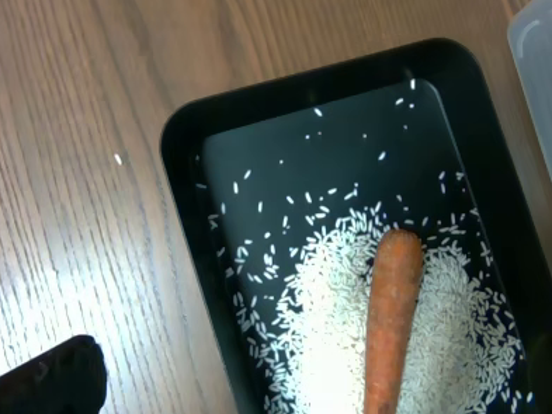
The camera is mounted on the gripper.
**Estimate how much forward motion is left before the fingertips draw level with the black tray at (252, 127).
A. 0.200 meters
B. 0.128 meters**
A

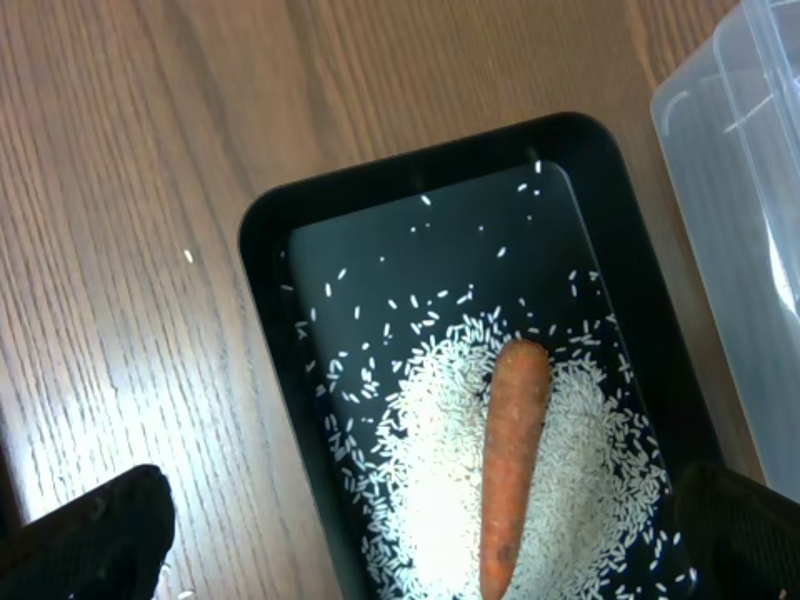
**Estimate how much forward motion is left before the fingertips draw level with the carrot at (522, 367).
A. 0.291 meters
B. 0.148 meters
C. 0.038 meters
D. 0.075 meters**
B

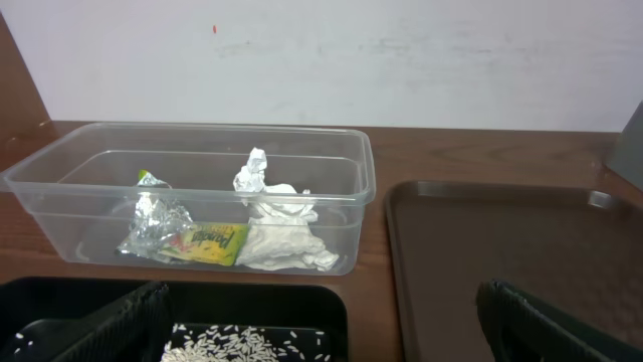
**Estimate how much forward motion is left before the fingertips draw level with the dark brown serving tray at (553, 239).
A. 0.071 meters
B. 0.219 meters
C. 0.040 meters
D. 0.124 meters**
B

